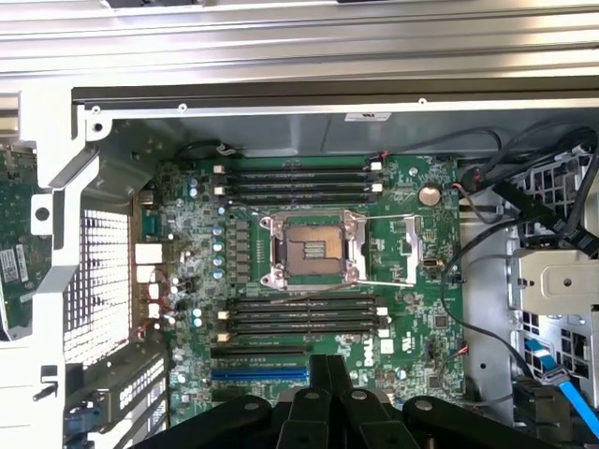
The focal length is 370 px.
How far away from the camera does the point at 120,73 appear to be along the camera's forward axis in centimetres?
38.3

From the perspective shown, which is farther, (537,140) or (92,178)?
(537,140)

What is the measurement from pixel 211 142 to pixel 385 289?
210 millimetres

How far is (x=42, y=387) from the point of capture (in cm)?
20.4

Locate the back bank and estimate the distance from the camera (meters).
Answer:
[295, 183], 0.359 meters

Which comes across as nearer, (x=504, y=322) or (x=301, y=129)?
(x=301, y=129)

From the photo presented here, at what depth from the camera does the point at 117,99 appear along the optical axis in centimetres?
20.9

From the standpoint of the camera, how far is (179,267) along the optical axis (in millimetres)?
357

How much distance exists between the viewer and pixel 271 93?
0.209 m

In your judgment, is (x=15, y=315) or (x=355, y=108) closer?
(x=355, y=108)

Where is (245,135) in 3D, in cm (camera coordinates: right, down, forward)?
(-4.2, -7.4, 29.0)

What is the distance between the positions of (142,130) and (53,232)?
3.54 inches

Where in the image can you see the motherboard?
(401, 234)

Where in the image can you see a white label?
(11, 253)

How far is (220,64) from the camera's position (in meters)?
0.380

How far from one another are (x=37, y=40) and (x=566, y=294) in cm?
55.0

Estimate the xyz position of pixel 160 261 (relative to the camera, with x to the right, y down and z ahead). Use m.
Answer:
(-0.123, 0.029, 0.328)

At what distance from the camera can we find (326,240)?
1.169 ft

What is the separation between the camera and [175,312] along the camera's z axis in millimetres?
338

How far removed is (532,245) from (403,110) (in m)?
0.212
